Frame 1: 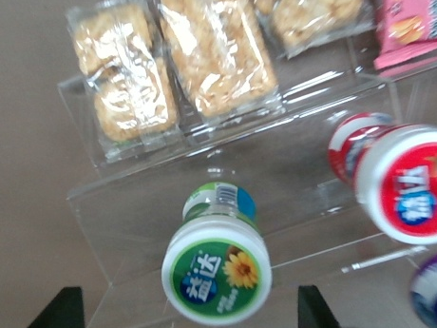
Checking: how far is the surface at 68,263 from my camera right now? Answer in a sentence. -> I'd say 37.3cm.
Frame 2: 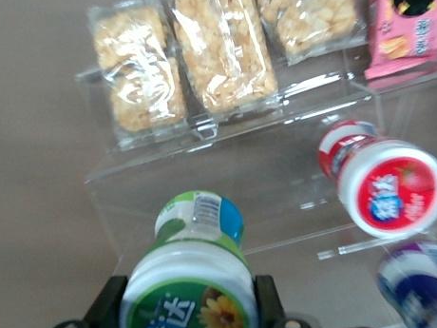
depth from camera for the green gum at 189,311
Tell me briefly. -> Approximately 13.3cm.
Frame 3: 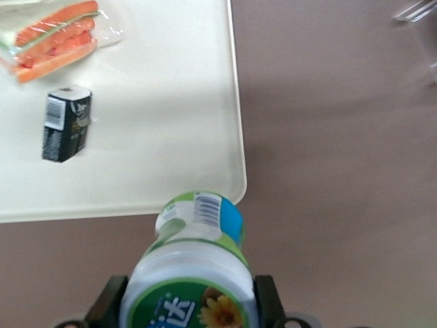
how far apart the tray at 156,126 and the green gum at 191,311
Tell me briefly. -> Straight line: 31.6cm.
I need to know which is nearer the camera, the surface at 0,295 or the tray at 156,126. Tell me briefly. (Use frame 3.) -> The tray at 156,126.
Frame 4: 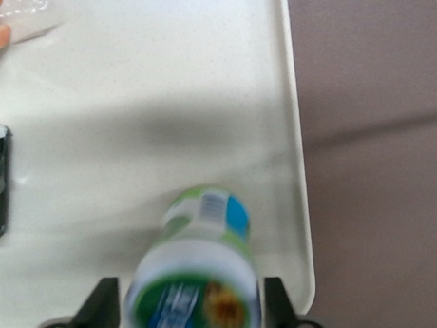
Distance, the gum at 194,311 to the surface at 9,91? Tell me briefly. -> Roughly 16.3cm in a straight line.
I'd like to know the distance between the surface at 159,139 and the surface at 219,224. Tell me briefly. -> About 6.9cm apart.
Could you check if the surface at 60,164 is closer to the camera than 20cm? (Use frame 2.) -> No
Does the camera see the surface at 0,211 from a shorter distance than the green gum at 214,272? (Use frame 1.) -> No
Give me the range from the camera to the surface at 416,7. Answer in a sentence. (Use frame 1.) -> The depth is 24.3cm.
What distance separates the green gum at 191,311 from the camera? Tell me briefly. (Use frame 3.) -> Depth: 13.4cm.
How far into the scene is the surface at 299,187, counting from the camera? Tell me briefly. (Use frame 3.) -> 44.6cm, roughly.
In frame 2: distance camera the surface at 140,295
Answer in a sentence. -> The surface at 140,295 sits about 13.2cm away.
